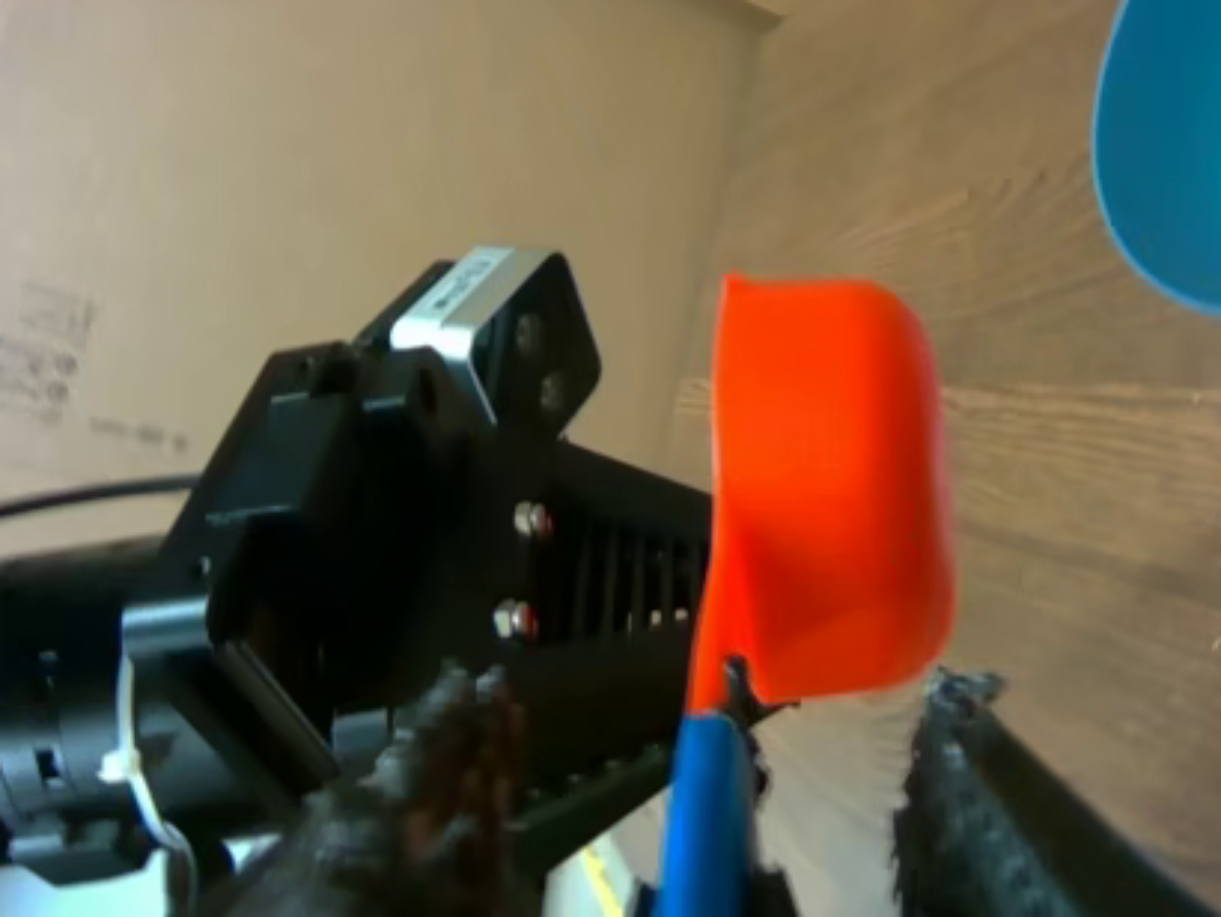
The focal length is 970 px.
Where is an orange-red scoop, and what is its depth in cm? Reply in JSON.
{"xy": [832, 558], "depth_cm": 11.1}
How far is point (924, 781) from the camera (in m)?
0.090
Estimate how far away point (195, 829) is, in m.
0.157
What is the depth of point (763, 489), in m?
0.110
